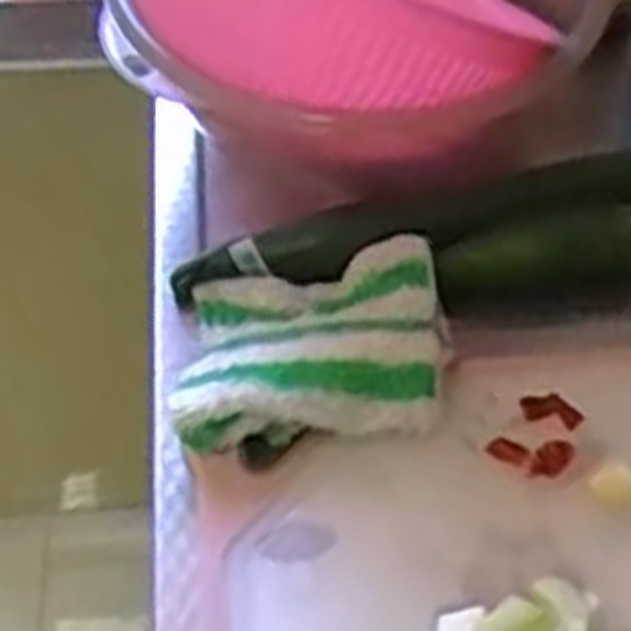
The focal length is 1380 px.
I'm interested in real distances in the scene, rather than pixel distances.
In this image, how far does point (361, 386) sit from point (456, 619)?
4.92 inches

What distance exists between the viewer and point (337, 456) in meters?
0.65

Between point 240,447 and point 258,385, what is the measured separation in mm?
31

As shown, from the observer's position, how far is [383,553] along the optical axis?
0.62 metres

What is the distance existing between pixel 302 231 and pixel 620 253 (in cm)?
17.2

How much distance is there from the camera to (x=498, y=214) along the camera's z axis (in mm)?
712

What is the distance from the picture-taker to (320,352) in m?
0.67

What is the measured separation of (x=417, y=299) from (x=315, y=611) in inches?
6.53

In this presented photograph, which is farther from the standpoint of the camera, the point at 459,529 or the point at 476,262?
the point at 476,262

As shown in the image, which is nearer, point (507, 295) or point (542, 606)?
point (542, 606)

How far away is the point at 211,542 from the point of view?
0.62 metres

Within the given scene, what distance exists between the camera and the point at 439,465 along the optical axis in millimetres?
646

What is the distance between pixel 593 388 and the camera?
0.67 metres

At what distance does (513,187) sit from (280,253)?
126 millimetres

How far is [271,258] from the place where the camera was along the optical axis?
28.31 inches

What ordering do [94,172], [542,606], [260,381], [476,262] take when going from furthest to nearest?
1. [94,172]
2. [476,262]
3. [260,381]
4. [542,606]

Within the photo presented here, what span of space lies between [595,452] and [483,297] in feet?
0.38

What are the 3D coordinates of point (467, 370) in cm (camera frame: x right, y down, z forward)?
(7.4, 2.7, 66.9)

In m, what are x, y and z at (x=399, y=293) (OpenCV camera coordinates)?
(0.042, -0.011, 0.689)

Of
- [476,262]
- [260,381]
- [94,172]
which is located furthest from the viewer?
[94,172]

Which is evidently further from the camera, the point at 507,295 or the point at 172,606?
the point at 507,295

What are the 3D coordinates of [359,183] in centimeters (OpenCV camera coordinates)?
(2.3, -6.9, 72.3)

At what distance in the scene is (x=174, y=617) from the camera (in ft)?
2.01
